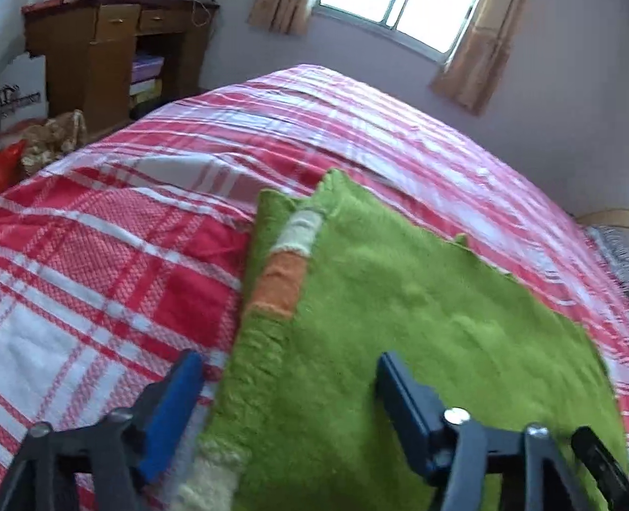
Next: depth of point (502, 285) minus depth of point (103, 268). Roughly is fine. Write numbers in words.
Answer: one hundred millimetres
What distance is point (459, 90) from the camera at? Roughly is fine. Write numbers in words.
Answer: one thousand five hundred sixty-two millimetres
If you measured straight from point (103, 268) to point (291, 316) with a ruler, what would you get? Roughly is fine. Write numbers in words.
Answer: ninety-three millimetres
